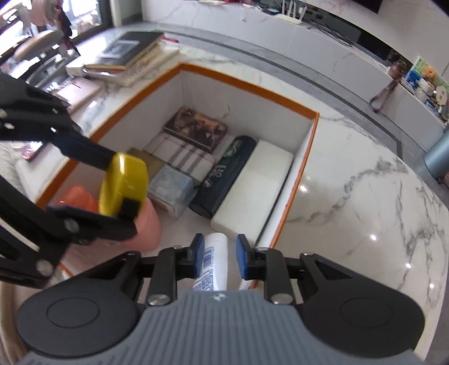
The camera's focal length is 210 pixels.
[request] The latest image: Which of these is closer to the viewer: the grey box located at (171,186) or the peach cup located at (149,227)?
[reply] The peach cup.
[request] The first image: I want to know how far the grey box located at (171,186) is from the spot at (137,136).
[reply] 9.4 cm.
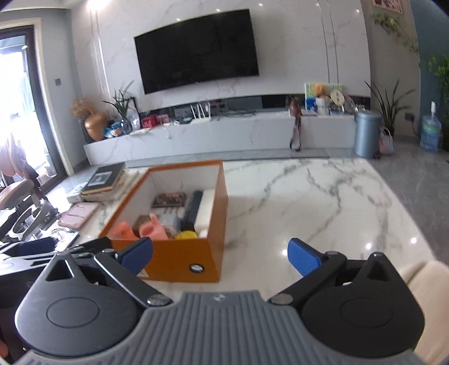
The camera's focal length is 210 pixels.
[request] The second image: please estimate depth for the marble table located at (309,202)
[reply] 49.1 cm.
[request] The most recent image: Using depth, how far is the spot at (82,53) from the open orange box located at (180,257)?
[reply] 291.1 cm.
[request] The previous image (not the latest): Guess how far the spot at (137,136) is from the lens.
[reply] 26.7 cm.
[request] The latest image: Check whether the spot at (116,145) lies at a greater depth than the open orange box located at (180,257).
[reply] Yes.
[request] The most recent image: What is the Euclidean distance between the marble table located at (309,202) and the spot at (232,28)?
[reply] 176.0 cm.
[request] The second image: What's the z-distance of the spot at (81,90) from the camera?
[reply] 204.1 cm.
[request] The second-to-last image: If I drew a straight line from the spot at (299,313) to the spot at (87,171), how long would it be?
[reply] 24.6 cm.
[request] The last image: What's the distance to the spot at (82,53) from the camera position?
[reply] 176.0 cm.
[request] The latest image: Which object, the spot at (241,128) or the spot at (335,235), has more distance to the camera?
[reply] The spot at (241,128).
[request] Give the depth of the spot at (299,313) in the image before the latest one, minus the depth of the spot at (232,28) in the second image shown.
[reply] -140.2 cm.
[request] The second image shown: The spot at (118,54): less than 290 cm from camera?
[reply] Yes.
